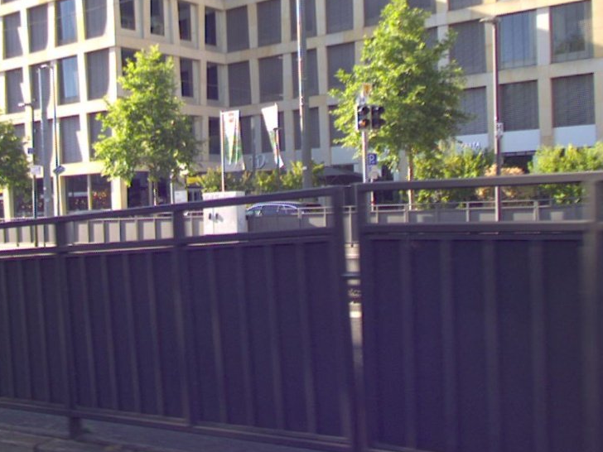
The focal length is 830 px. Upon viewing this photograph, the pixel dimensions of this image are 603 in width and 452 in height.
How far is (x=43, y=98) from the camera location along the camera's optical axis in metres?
43.8

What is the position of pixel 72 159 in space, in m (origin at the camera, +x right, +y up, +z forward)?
(-14.71, 4.15, 51.52)

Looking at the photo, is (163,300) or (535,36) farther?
(535,36)

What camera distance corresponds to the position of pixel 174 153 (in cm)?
3819

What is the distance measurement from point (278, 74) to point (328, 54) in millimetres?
4024

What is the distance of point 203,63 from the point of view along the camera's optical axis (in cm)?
5594

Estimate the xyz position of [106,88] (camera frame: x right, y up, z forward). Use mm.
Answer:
(-12023, 8253, 49627)

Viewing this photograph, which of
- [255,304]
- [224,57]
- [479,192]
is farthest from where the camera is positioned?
[224,57]

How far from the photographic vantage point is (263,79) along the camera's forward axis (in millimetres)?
56328

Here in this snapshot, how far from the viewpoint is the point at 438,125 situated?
3057cm

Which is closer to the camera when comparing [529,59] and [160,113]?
[160,113]

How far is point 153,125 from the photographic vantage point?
3796 cm

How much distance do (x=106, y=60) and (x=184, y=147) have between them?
14027mm

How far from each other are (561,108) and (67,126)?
2907cm

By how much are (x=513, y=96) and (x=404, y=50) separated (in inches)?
726

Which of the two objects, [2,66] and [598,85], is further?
[2,66]

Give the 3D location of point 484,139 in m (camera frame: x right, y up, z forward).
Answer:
(10.00, 4.72, 48.32)

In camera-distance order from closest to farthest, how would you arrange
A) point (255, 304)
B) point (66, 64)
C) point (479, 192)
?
point (255, 304), point (479, 192), point (66, 64)

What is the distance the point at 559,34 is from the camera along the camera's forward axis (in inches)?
1808

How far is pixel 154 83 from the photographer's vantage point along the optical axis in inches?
1522

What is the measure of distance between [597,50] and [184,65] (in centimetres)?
2786

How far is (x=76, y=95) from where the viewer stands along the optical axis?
5110cm

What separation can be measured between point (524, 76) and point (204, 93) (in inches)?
816
